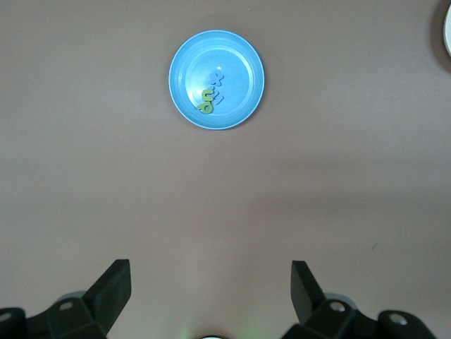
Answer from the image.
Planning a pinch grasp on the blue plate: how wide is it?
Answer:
19.9 centimeters
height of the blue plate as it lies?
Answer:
2.0 centimeters
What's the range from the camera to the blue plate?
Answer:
58.3 centimeters
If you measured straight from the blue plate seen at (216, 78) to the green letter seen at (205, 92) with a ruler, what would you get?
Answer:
3.9 centimeters
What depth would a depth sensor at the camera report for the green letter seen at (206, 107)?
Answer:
59.1 centimeters
